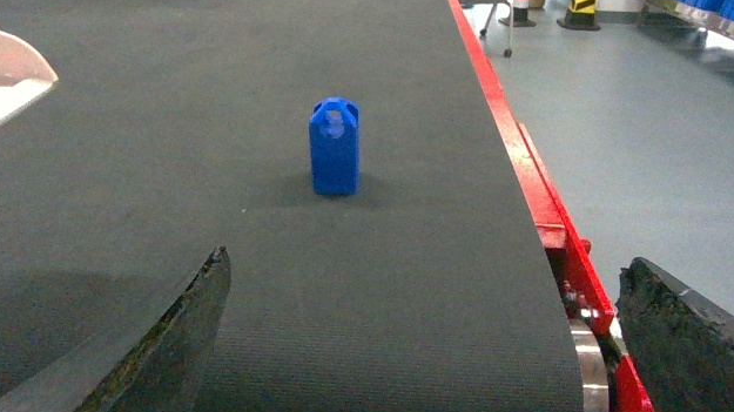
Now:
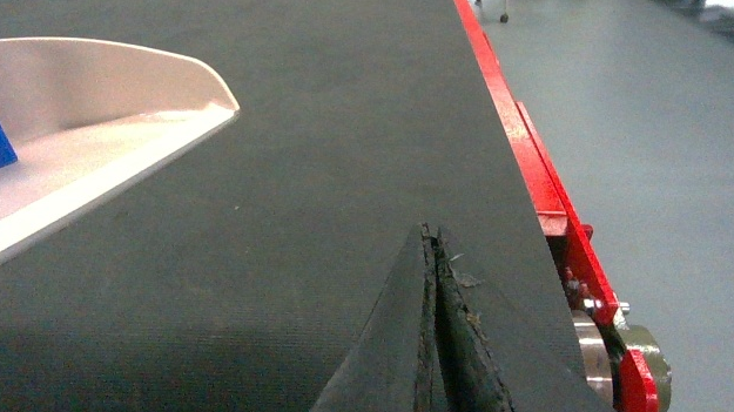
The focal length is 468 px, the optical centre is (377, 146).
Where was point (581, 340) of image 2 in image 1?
[579, 348]
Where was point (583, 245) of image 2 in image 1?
[581, 258]
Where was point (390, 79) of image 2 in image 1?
[395, 98]
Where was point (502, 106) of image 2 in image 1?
[504, 126]
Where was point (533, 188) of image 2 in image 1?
[533, 202]
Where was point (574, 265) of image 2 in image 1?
[572, 278]
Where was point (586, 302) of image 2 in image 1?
[583, 312]
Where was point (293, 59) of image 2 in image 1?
[301, 77]
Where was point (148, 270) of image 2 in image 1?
[155, 265]
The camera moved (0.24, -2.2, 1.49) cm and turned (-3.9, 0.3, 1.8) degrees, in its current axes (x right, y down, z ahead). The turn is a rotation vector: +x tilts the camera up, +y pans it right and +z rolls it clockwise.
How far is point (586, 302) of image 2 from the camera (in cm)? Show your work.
Match in image 1: (583, 312)
Lens distortion: small
Without the rotation = (583, 312) rotated by (3.9, -0.3, -1.8) degrees = (580, 270)
Shift in y = 270 - 302 = -32 px
Pixels from centre = 270 - 146 = 124 px
Depth = (focal length * move down - pixels from centre * move ahead) / shift = (468 * (-2.2) - 124 * 1.49) / (-32) = (-1029.6 - 184.76) / (-32) = -1214.36 / (-32) = 37.9 cm
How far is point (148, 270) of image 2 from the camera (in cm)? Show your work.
Match in image 1: (155, 265)
Lens distortion: small
Without the rotation = (155, 265) rotated by (3.9, -0.3, -1.8) degrees = (159, 239)
Shift in y = 239 - 270 = -31 px
Pixels from centre = 239 - 146 = 93 px
Depth = (focal length * move down - pixels from centre * move ahead) / shift = (468 * (-2.2) - 93 * 1.49) / (-31) = (-1029.6 - 138.57) / (-31) = -1168.17 / (-31) = 37.7 cm
